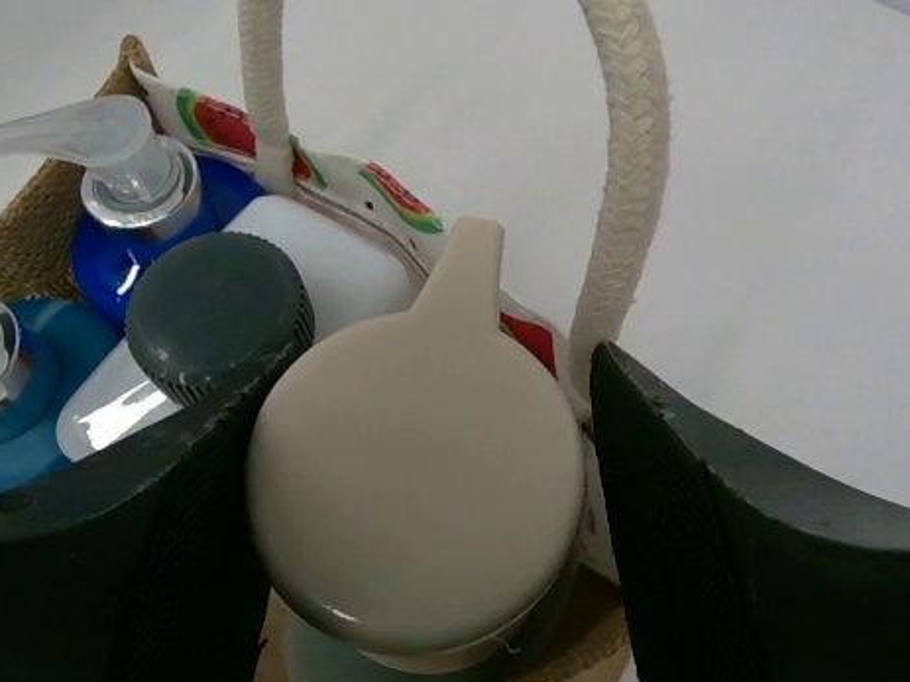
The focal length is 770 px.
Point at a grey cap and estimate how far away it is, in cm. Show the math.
Pixel: (221, 305)
Endpoints: (138, 362), (293, 265)
Size in the image = sqrt((293 - 138)**2 + (362 - 265)**2) = 183 px
Physical size ~ 3.3 cm
Depth = focal length * physical size / size in the image = 770 * 3.3 / 183 = 13.9 cm
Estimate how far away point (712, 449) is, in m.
0.096
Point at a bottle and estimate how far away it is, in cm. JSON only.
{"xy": [152, 193], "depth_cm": 18.2}
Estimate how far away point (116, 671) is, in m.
0.074
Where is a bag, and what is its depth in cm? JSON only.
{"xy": [6, 260], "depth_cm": 19.6}
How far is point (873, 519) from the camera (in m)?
0.073
